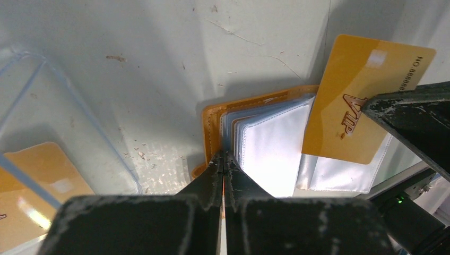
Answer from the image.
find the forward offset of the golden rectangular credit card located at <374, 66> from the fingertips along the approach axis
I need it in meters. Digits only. 0.034
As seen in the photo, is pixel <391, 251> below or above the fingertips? below
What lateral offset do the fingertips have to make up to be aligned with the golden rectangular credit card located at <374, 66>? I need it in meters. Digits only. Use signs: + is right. 0.090
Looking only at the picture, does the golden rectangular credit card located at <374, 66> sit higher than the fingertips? yes
